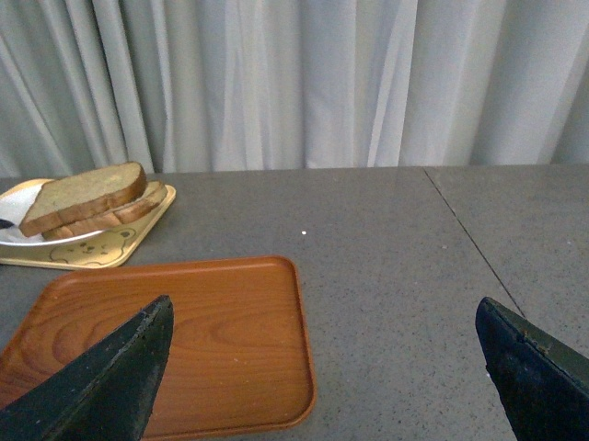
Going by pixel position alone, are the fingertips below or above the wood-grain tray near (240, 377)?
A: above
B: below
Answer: A
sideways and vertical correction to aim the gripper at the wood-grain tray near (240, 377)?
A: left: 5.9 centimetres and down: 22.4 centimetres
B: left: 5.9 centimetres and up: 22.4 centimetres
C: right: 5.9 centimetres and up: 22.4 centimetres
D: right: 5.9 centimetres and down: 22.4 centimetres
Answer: A
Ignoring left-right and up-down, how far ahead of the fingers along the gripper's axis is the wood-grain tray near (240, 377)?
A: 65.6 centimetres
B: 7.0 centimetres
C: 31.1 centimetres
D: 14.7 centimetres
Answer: D
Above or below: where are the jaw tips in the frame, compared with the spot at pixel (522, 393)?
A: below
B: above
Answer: B
